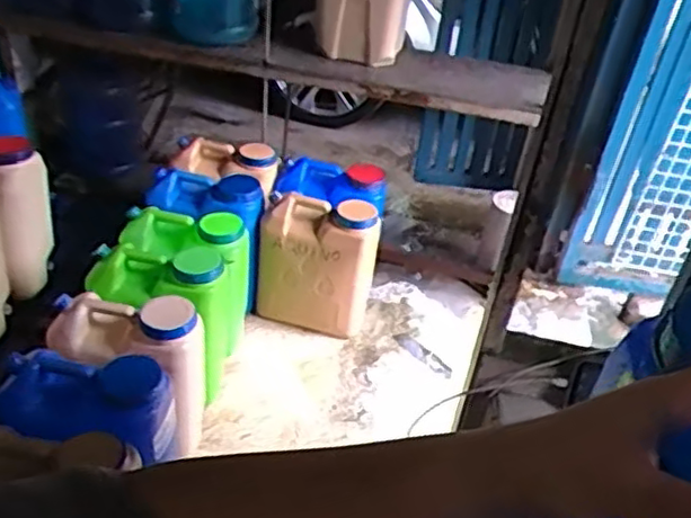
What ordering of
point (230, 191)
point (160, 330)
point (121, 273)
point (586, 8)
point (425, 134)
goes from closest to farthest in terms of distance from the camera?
point (586, 8)
point (160, 330)
point (121, 273)
point (230, 191)
point (425, 134)

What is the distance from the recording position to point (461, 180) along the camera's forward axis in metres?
2.860

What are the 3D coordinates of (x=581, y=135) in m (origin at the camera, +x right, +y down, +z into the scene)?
(0.774, -0.406, 2.401)

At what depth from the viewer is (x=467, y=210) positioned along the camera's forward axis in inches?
116.20

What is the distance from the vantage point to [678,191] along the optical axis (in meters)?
2.251

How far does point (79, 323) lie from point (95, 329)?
0.038 metres

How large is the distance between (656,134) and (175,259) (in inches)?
57.60

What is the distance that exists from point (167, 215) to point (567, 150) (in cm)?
134.0

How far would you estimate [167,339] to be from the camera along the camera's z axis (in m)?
1.558

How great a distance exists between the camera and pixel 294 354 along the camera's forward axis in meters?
2.174

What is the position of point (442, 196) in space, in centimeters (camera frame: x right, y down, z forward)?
(39.1, -25.2, 294.9)

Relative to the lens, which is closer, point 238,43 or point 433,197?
point 238,43

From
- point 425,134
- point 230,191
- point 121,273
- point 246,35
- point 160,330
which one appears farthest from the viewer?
point 425,134

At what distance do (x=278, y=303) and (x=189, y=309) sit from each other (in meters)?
0.624

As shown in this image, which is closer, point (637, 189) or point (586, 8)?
point (586, 8)

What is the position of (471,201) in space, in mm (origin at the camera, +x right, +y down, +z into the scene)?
(501, -230, 2899)

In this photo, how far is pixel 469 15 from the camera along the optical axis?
2.630 meters

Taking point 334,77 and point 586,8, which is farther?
point 334,77

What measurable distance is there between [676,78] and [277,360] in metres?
1.423

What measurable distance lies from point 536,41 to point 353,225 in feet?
3.574

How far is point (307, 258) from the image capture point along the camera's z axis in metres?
2.069

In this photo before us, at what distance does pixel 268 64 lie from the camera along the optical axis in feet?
7.355

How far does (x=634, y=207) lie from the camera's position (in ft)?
7.588
